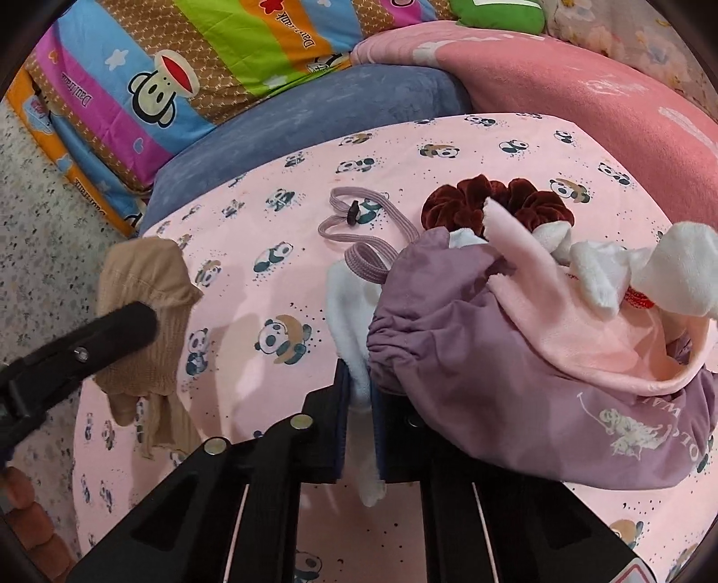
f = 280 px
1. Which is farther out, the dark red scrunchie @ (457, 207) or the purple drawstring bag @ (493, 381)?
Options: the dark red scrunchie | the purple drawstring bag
the dark red scrunchie
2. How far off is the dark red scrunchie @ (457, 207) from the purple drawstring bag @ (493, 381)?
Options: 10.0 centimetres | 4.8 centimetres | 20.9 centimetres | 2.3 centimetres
10.0 centimetres
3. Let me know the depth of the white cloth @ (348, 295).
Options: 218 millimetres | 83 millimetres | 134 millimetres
134 millimetres
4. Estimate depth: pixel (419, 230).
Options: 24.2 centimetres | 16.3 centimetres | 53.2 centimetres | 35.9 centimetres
16.3 centimetres
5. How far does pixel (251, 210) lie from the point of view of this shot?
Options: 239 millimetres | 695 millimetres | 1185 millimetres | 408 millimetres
239 millimetres
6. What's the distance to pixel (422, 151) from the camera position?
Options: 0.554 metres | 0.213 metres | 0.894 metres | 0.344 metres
0.213 metres
